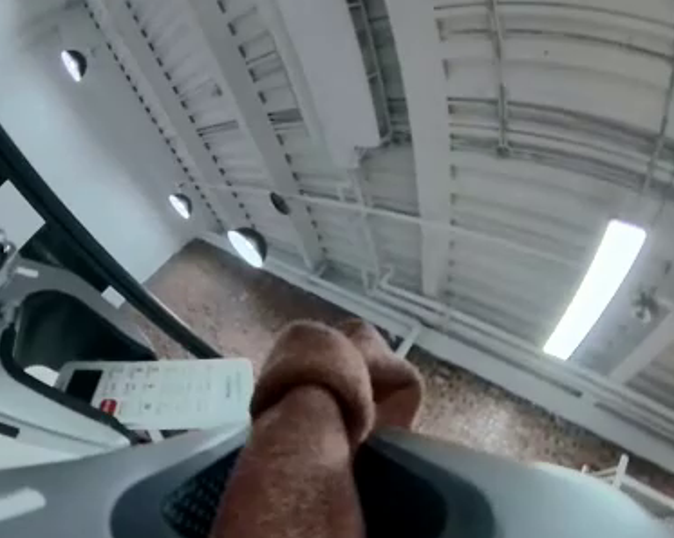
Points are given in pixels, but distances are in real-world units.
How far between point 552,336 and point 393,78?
2.056m

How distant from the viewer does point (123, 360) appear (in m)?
0.149

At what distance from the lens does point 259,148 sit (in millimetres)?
2842

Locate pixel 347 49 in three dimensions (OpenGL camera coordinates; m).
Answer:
(0.098, 1.399, -1.510)

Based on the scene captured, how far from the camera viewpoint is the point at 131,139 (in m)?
4.269

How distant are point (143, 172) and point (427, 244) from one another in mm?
5553

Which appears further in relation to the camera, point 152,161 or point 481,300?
point 152,161

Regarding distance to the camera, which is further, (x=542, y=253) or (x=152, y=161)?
(x=152, y=161)

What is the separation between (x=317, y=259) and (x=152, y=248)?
4.029 metres

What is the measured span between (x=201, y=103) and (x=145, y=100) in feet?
6.778

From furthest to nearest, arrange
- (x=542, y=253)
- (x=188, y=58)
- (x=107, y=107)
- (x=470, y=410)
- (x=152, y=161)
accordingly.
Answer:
(x=152, y=161)
(x=107, y=107)
(x=188, y=58)
(x=470, y=410)
(x=542, y=253)

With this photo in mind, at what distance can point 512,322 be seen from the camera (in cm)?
259.7

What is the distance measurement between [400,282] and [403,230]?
0.881 meters

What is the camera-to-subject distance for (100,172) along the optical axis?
400.1 centimetres

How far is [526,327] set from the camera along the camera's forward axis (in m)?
2.506

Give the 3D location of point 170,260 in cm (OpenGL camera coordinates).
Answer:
(-399.7, 25.3, -588.5)

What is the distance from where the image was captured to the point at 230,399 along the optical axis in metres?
0.141

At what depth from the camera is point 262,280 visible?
442.6 centimetres

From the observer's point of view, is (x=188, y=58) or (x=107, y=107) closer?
(x=188, y=58)

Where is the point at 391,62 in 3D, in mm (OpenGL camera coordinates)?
(397, 1425, -1659)

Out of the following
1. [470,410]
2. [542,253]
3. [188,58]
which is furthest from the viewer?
[188,58]

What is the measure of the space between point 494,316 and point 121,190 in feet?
21.470

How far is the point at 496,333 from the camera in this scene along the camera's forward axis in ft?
7.513
